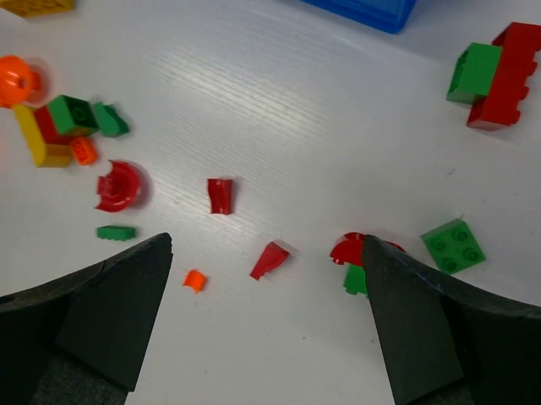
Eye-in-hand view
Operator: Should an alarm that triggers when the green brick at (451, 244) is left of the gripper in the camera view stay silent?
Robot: yes
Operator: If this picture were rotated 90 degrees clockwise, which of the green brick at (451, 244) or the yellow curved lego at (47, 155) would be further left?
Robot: the green brick
